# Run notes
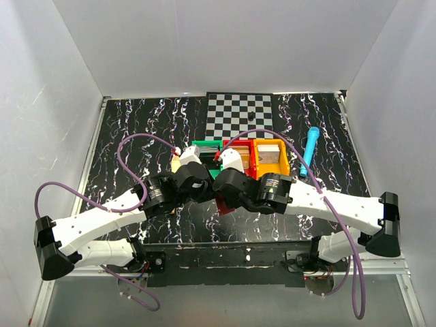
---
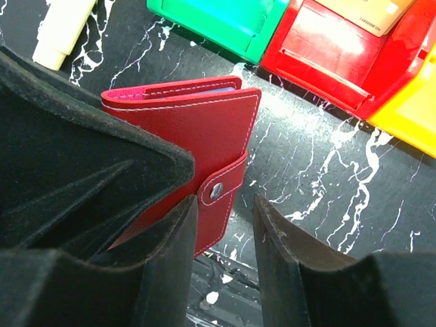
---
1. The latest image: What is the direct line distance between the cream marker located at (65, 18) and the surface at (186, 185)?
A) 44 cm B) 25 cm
B)
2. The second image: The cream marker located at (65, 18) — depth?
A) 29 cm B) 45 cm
A)
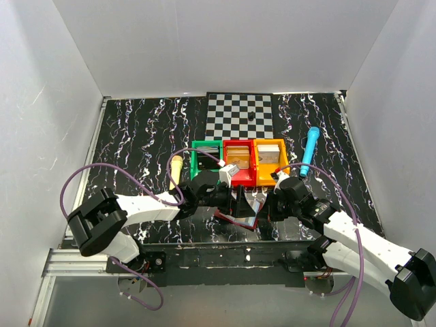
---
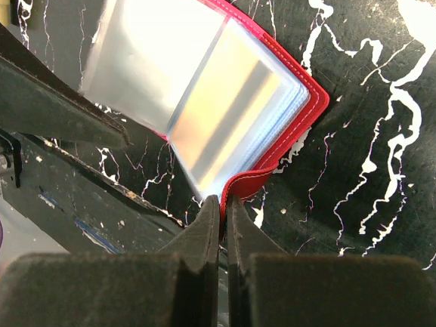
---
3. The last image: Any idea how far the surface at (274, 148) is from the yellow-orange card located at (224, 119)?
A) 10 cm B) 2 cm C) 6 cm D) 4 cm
D)
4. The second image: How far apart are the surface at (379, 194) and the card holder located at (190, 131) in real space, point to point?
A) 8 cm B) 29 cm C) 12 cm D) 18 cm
B)
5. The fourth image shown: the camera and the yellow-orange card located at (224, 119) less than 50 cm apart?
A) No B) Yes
B)
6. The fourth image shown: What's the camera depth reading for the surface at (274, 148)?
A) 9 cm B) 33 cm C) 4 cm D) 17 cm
D)
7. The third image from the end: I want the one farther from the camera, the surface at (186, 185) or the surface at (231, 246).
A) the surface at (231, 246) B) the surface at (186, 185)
A)
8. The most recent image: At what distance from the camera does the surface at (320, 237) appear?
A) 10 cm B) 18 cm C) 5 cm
B)
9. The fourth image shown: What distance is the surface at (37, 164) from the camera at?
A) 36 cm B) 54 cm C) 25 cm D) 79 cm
A)
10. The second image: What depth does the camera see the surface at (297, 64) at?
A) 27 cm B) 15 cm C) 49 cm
A)
